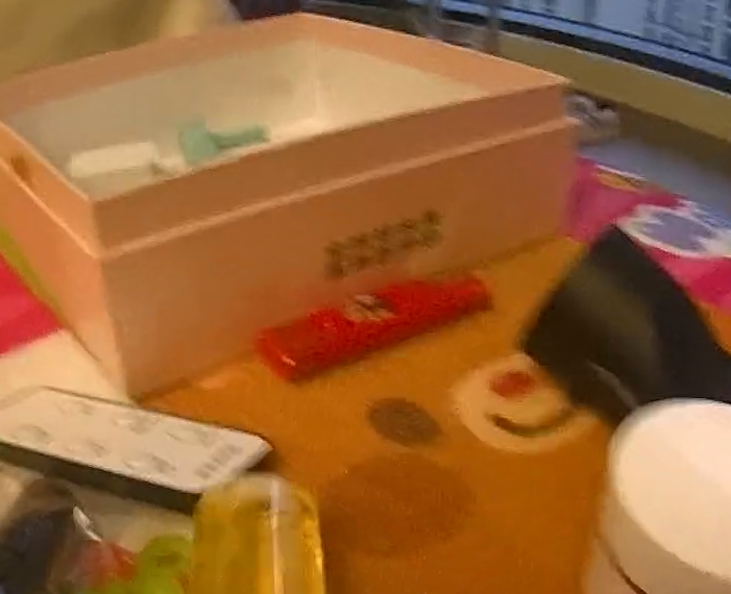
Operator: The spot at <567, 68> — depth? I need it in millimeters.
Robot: Depth: 2281 mm.
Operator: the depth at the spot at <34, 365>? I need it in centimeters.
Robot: About 25.5 cm from the camera.
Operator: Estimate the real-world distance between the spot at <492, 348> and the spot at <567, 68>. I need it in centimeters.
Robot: ~222.8 cm
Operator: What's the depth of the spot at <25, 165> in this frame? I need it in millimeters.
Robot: Close to 255 mm.
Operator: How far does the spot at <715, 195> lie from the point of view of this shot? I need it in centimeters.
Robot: It's roughly 173.1 cm from the lens.
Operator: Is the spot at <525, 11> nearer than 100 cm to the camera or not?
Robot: No.
